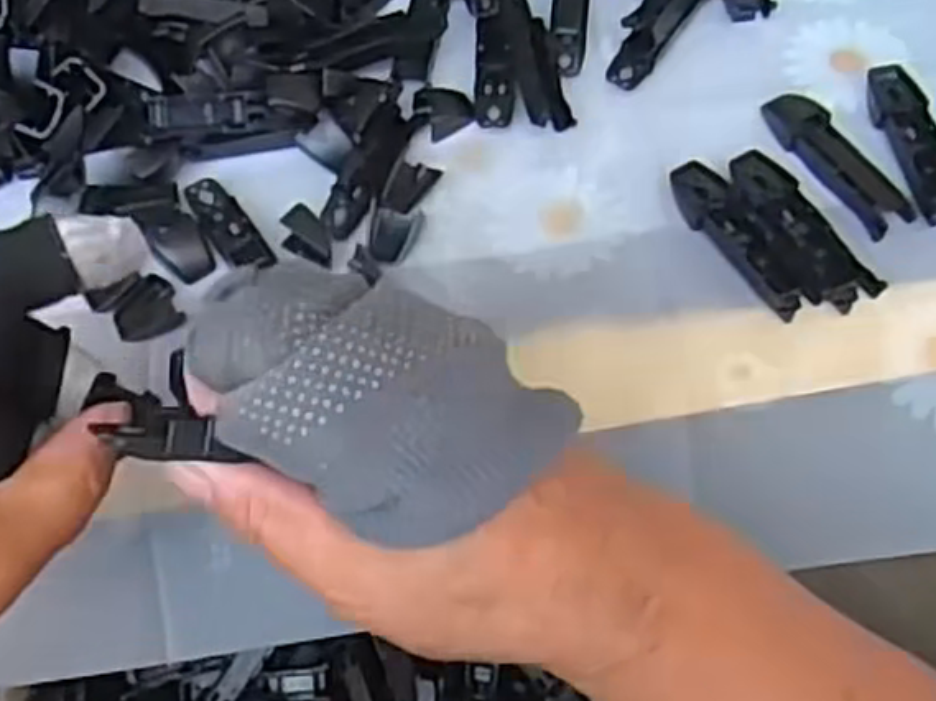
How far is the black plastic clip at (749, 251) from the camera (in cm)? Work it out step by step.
Edge pixels: (679, 167), (793, 319)
Actual size ≈ 6.8 cm
Size in pixels = sqrt((793 - 679)^2 + (319 - 167)^2) = 190 px
Focal length ≈ 1130 px
Distance = focal length * actual size / size in pixels = 1130 * 6.8 / 190 = 40.4 cm
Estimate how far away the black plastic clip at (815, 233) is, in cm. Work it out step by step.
Edge pixels: (734, 158), (856, 300)
Actual size ≈ 6.7 cm
Size in pixels = sqrt((856 - 734)^2 + (300 - 158)^2) = 187 px
Distance = focal length * actual size / size in pixels = 1130 * 6.7 / 187 = 40.5 cm
